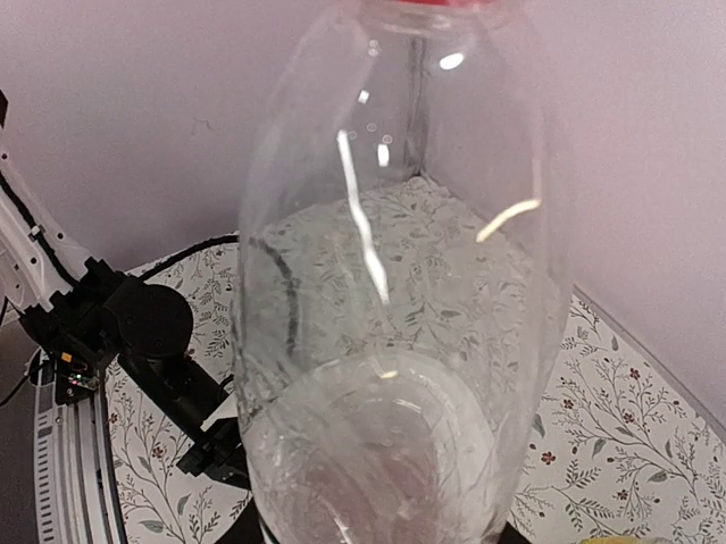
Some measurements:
camera-to-spot at 662,28 distance:
295 millimetres
the spot at 255,27 / the spot at 662,28 distance:
609 millimetres
the spot at 57,235 camera distance:
266 millimetres
farther from camera (the spot at 591,386 vs the spot at 255,27):
the spot at 255,27
the spot at 124,501 depth value:
338 millimetres
camera depth of the spot at 93,115:
503 millimetres
the spot at 224,365 z-depth:
490 millimetres
